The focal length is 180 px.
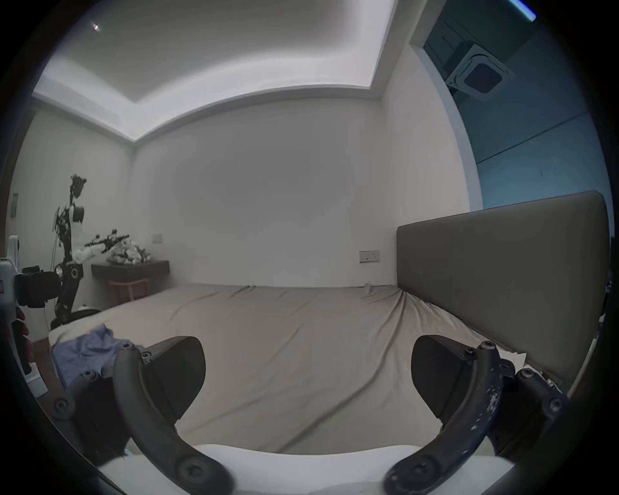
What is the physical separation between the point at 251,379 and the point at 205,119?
93.08 inches

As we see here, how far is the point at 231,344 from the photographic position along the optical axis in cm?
61.4

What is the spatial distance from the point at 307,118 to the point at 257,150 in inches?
22.51

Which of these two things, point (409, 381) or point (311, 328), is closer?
point (409, 381)

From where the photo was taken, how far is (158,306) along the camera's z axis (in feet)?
2.907

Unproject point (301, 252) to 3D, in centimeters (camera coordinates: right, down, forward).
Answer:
(-6.6, 4.0, 151.0)

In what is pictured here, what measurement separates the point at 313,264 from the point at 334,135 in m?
1.176

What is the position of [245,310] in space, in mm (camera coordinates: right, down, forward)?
(-367, 362, 974)

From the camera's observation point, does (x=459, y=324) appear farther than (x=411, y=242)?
No

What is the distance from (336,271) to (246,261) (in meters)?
0.781

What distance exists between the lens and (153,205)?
1570mm

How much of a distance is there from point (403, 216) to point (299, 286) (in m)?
1.068

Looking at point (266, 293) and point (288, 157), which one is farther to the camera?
point (288, 157)

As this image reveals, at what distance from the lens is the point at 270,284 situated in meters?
1.531

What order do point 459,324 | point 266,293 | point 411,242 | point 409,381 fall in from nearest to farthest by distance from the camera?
point 409,381
point 459,324
point 411,242
point 266,293

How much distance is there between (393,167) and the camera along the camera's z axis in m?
1.444

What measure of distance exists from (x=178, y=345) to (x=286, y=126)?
1.861m

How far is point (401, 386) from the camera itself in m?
0.361

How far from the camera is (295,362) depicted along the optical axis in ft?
1.715

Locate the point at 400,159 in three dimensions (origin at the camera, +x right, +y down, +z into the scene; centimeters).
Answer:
(76.8, -75.2, 131.4)

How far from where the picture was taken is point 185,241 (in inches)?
61.46

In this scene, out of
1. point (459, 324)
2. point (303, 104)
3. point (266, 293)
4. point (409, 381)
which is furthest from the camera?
point (303, 104)

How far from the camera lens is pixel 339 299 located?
1.171m
